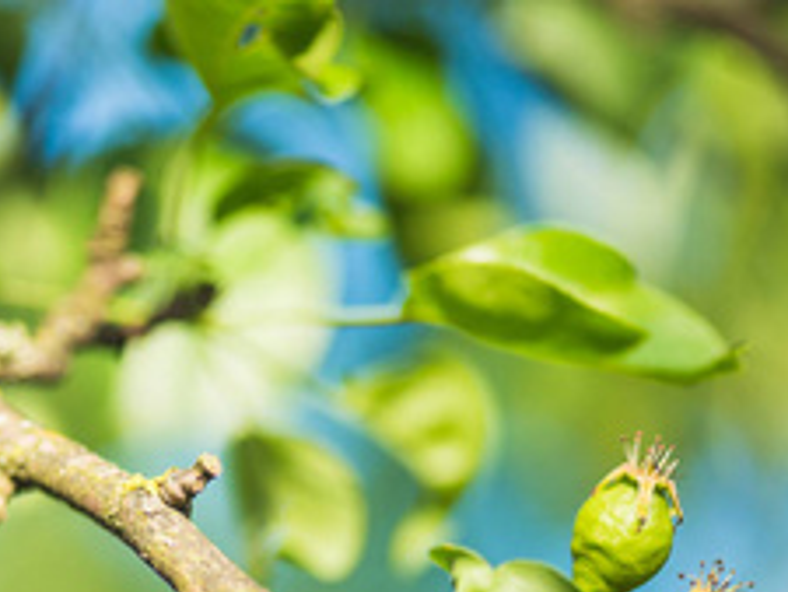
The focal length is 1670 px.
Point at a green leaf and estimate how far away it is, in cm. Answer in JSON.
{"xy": [565, 306], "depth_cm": 25.2}
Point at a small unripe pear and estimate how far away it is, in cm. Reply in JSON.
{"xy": [625, 527], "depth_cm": 21.5}
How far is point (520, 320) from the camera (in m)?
0.26
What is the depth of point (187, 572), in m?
0.19
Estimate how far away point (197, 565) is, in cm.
18.7
